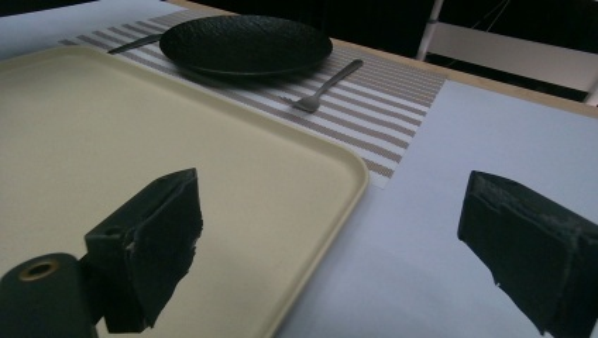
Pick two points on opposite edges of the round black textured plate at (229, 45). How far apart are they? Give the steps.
Actual size ≈ 20.4 cm
Edge pixels: (160, 45), (332, 45)
Size in the image = 332 − 160 = 172 px
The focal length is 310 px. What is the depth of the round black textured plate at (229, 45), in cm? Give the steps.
Distance from the camera = focal length × actual size / size in the image = 310 × 20.4 / 172 = 36.8 cm
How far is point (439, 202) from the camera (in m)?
0.220
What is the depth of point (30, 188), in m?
0.201
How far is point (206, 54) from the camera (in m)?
0.372
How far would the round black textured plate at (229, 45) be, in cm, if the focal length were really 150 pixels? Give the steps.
Distance from the camera = focal length × actual size / size in the image = 150 × 20.4 / 172 = 17.8 cm
